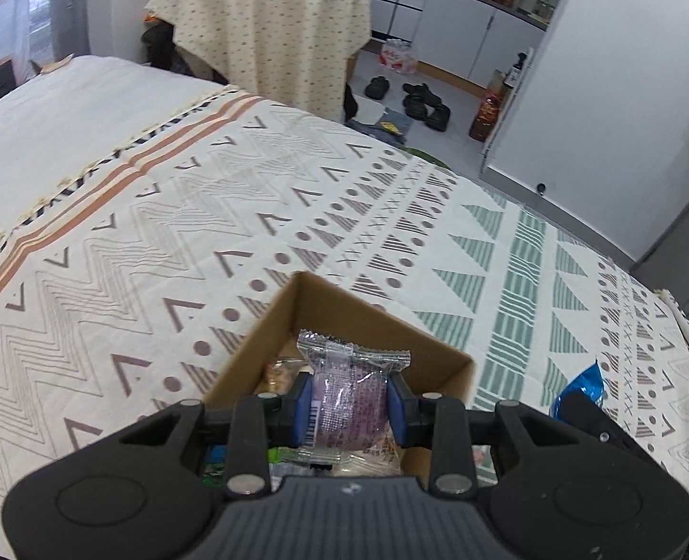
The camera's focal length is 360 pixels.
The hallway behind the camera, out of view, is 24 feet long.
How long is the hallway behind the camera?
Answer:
The hallway behind the camera is 24 feet long.
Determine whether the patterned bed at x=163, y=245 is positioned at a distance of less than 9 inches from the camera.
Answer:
no
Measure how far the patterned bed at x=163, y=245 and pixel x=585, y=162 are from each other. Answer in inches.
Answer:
61.2 inches
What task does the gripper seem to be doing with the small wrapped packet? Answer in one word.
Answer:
Grasping
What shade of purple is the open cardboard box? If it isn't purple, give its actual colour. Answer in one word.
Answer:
Brown
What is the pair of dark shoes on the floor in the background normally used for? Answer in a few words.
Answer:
Wearing on the feet
